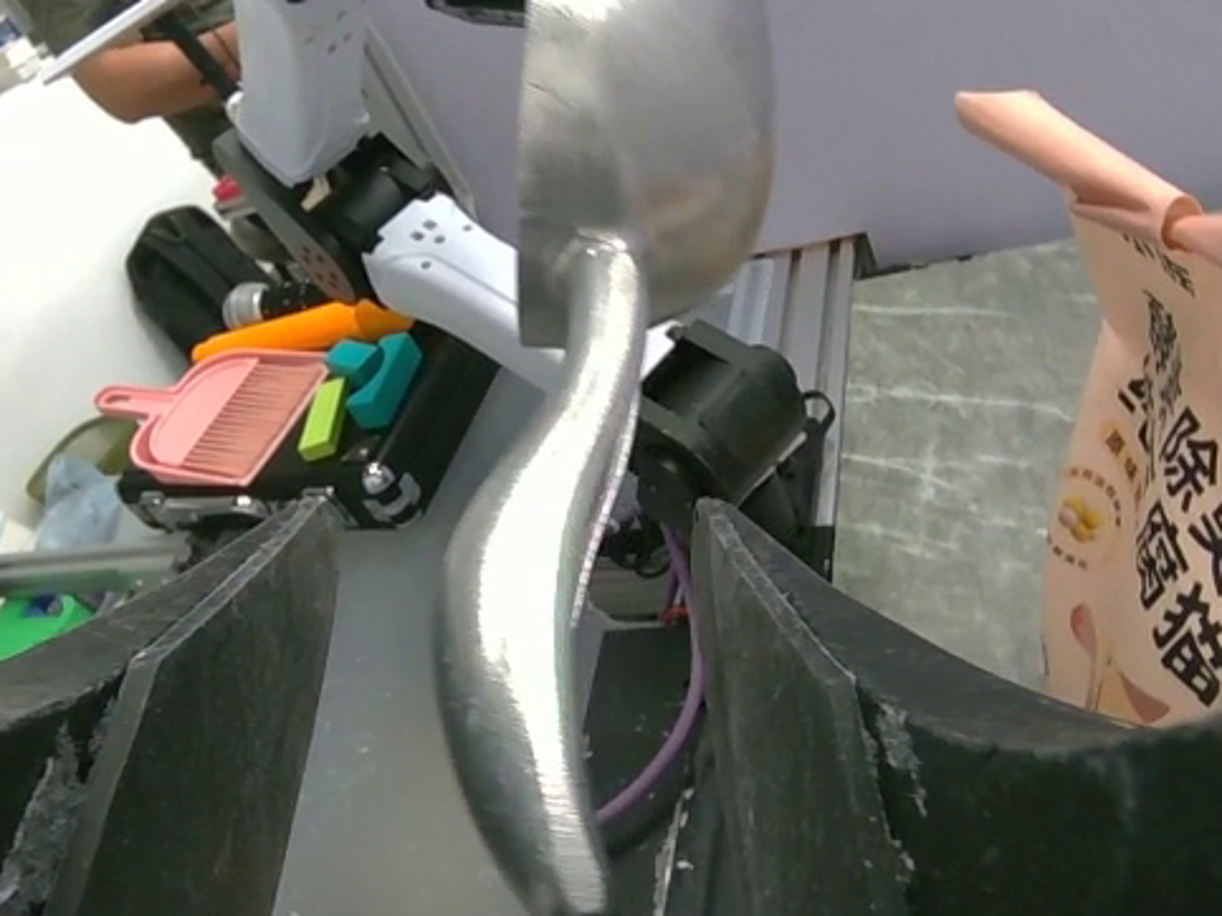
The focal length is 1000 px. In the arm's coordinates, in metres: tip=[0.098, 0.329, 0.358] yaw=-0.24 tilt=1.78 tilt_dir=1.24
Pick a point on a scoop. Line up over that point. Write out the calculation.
Scoop: at (648, 94)
Spot straight below the gripper: below the picture
Error right in the picture ≈ 0.039 m
Error up in the picture ≈ 0.034 m
Picture right, in the arm's axes = (cos(yaw), sin(yaw)) = (cos(-0.24), sin(-0.24)) = (0.971, -0.238)
Picture up, in the arm's axes = (-sin(yaw), cos(yaw)) = (0.238, 0.971)
Move = error right × picture right + error up × picture up = 0.039 × (0.971, -0.238) + 0.034 × (0.238, 0.971) = (0.046, 0.024) m
Target = tip + move = (0.098, 0.329) + (0.046, 0.024) = (0.144, 0.353) m
Distance to move = √(0.046² + 0.024²) = 0.052 m
Already lined up (within 0.02 m)? 0.052 ≥ 0.02, so no
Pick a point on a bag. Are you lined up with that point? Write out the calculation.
Bag: at (1195, 519)
Spot straight below the gripper: below the picture
Error right in the picture ≈ 0.132 m
Error up in the picture ≈ 0.090 m
Picture right, in the arm's axes = (cos(yaw), sin(yaw)) = (cos(-0.24), sin(-0.24)) = (0.971, -0.238)
Picture up, in the arm's axes = (-sin(yaw), cos(yaw)) = (0.238, 0.971)
Move = error right × picture right + error up × picture up = 0.132 × (0.971, -0.238) + 0.090 × (0.238, 0.971) = (0.150, 0.056) m
Target = tip + move = (0.098, 0.329) + (0.150, 0.056) = (0.248, 0.385) m
Distance to move = √(0.150² + 0.056²) = 0.160 m
Lined up (within 0.02 m)? 0.160 ≥ 0.02, so no
